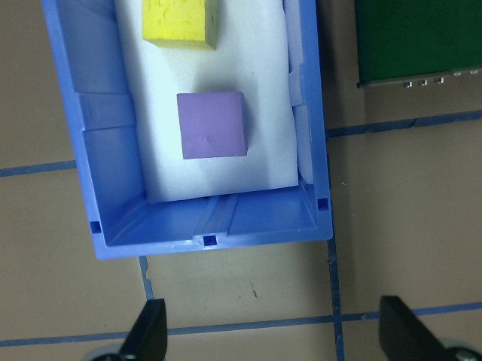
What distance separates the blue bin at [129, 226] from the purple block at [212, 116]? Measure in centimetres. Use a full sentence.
The estimated distance from the purple block at [212, 116] to the blue bin at [129, 226] is 13.4 centimetres.

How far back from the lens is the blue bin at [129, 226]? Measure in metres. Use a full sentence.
The estimated depth of the blue bin at [129, 226] from the camera is 0.343 metres.

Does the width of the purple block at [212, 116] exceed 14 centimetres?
no

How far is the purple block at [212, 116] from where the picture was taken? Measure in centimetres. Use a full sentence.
Seen from the camera, the purple block at [212, 116] lies at a depth of 31.8 centimetres.

